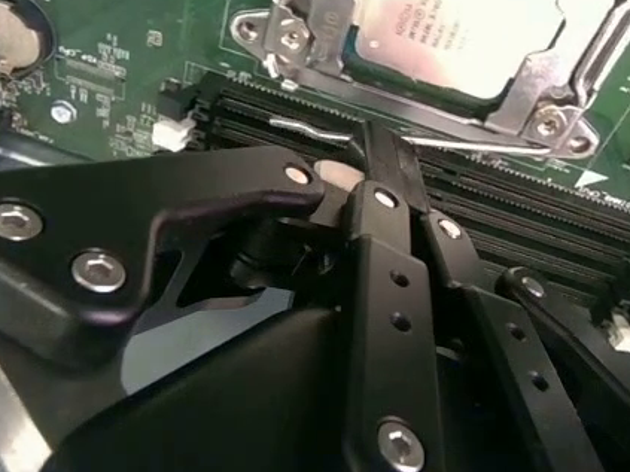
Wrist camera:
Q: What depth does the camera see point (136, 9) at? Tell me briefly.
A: Roughly 15.9 centimeters from the viewpoint.
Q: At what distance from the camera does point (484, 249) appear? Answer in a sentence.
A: The depth is 18.7 centimeters.
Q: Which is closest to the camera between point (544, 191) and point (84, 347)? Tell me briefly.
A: Going with point (84, 347).
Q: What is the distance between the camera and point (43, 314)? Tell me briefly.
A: Roughly 6.6 centimeters.
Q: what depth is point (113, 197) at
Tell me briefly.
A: Roughly 8.3 centimeters from the viewpoint.
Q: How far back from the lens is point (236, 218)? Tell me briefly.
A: Depth: 9.8 centimeters.
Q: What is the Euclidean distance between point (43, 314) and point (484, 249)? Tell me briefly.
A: Straight line: 14.7 centimeters.
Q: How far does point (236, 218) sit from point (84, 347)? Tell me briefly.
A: About 3.6 centimeters, straight-line.
